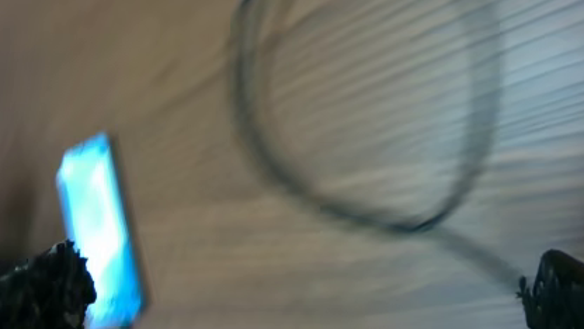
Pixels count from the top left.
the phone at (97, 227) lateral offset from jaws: Left: 0.198 metres.
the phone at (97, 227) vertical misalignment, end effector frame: Down: 0.198 metres.
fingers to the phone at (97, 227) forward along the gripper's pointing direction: 0.252 metres.
